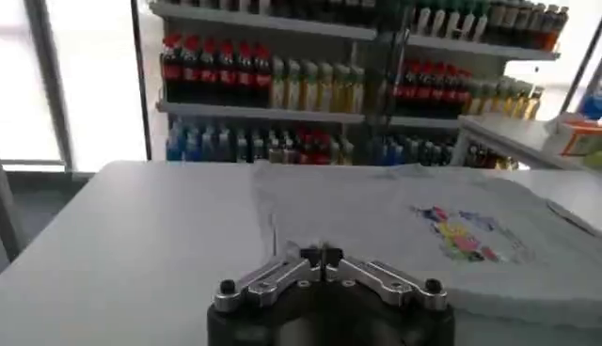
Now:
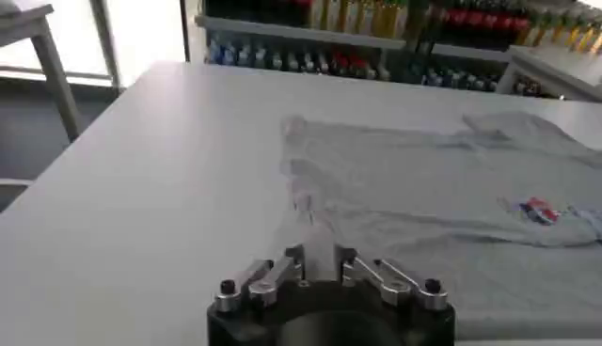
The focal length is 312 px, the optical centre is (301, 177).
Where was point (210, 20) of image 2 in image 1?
[171, 106]
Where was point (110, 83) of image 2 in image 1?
[63, 168]
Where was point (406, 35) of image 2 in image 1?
[364, 110]
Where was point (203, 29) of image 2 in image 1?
[165, 114]
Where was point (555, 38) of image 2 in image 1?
[494, 107]
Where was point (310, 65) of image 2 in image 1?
[276, 142]
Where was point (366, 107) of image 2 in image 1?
[340, 199]
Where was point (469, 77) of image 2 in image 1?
[427, 143]
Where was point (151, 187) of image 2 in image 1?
out of view
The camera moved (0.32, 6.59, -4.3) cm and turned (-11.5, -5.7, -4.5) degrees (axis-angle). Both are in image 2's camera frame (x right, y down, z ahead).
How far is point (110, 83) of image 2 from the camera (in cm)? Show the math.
Same point in image 1: (63, 168)
Lens distortion: small
With the camera's turn undone = (63, 168) rotated by (11.5, 5.7, 4.5) degrees = (106, 90)
Parallax in y = 90 − 83 = 7 px, too small to triangulate
Estimated depth ≈ 199.9 cm
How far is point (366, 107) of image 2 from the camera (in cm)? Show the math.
Same point in image 1: (340, 199)
Lens distortion: small
With the camera's turn undone = (340, 199) rotated by (11.5, 5.7, 4.5) degrees = (373, 140)
Parallax in y = 140 − 107 = 33 px
Pixels from centre = 140 − 177 = -37 px
Depth = (focal length × move down − pixels from centre × move ahead) / parallax = (312 × 6.59 − (-37) × (-4.3)) / 33 = (2056.08 − 159.1) / 33 = 1896.98 / 33 = 57.5 cm
